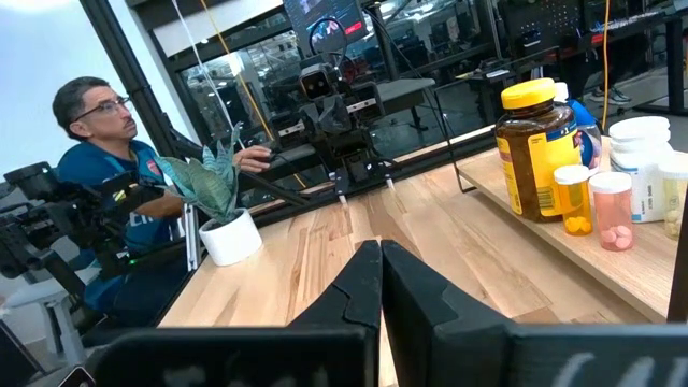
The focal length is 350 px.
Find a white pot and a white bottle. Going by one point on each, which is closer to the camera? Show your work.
White pot: at (232, 241), depth ≈ 63.2 cm
White bottle: at (641, 134), depth ≈ 28.4 cm
Depths: 28.4 < 63.2
Closer to the camera: white bottle
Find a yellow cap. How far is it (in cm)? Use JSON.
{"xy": [533, 91], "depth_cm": 31.9}
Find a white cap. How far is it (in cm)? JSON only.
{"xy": [607, 182], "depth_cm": 28.0}
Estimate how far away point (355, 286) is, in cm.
7.3
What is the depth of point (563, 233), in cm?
33.1
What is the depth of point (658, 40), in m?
3.050
